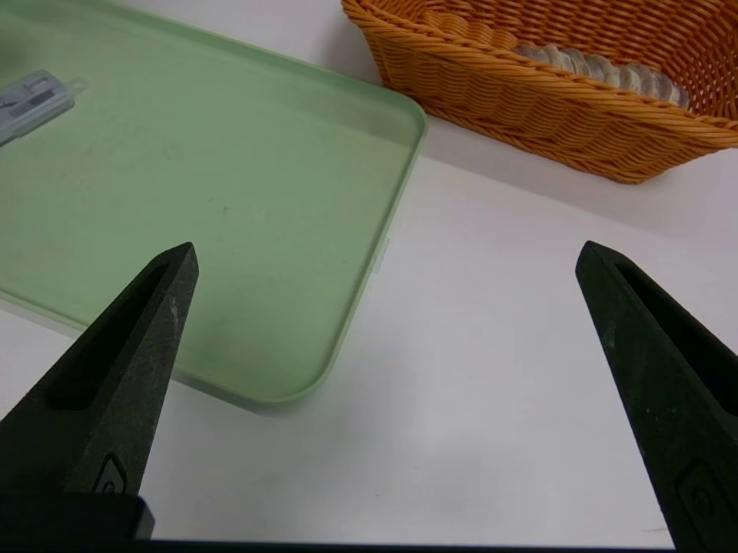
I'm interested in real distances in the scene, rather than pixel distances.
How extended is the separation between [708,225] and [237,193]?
350mm

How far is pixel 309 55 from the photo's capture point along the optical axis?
1.400 feet

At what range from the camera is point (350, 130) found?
15.14 inches

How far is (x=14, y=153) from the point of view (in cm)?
33.3

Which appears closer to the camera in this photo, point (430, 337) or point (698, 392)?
point (698, 392)

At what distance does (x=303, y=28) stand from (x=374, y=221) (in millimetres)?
220

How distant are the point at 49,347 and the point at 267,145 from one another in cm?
19.8

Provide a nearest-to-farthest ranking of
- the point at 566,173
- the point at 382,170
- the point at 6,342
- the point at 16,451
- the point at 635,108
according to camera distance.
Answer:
the point at 16,451
the point at 6,342
the point at 635,108
the point at 382,170
the point at 566,173

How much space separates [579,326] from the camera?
0.328 meters

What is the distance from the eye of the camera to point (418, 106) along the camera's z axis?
391 mm

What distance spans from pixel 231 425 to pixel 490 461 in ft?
0.472

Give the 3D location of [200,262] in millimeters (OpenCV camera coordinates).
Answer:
(-108, -9, 312)

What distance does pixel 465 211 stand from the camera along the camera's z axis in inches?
14.29

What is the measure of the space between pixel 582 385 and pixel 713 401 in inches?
9.88

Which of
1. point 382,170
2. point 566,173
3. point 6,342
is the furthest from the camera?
point 566,173

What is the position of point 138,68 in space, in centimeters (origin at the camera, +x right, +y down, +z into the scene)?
(-18.5, -16.7, 38.9)

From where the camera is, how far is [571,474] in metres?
0.280

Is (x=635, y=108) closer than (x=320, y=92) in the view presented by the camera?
Yes

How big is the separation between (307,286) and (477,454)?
14.0 cm

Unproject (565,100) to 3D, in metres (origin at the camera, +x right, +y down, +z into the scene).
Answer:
(0.127, -0.115, 0.331)

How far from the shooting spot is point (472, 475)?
0.892 feet

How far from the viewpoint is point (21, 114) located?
1.097 feet
